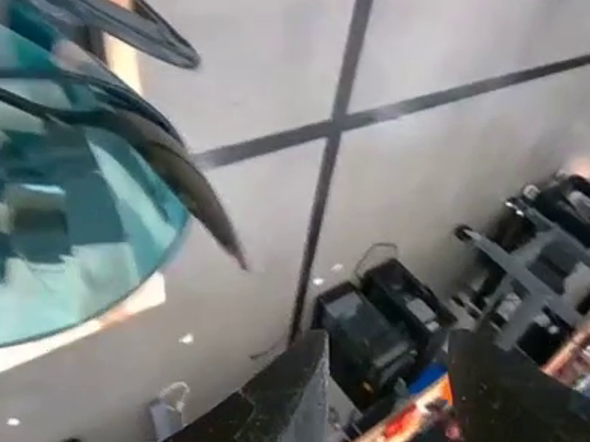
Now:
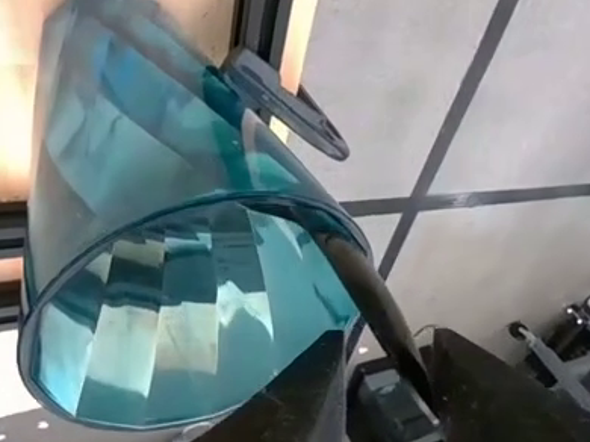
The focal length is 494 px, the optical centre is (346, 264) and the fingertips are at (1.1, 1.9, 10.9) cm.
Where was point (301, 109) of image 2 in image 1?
[135, 21]
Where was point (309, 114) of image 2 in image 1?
[145, 25]
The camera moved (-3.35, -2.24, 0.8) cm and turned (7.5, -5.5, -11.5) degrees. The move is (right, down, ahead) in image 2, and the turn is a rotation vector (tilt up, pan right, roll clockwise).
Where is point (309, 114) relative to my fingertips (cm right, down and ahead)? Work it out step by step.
Match in image 1: (145, 25)
Lens distortion: small
Without the rotation = (145, 25) rotated by (-7.5, 5.5, 11.5) degrees = (248, 78)
Shift in x = 248 - 309 = -61 px
Pixels from centre = 248 - 346 = -98 px
Depth = (focal length · move right - pixels from centre · move ahead) / shift = (494 · (-3.35) - (-98) · 0.8) / (-61) = (-1654.9 - (-78.4)) / (-61) = -1576.5 / (-61) = 25.8 cm
Right of the camera = (x - centre x) · depth / focal length = (309 - 346) · 25.8 / 494 = -1.9 cm
Down from the camera = (y - centre y) · depth / focal length = (114 - 264) · 25.8 / 494 = -7.8 cm
Offset = (right, down, depth) - fingertips = (-1.9, -7.8, 25.8) - (1.1, 1.9, 10.9) = (-3.0, -9.7, 14.9) cm
Would the fingertips close on that exact spot? no
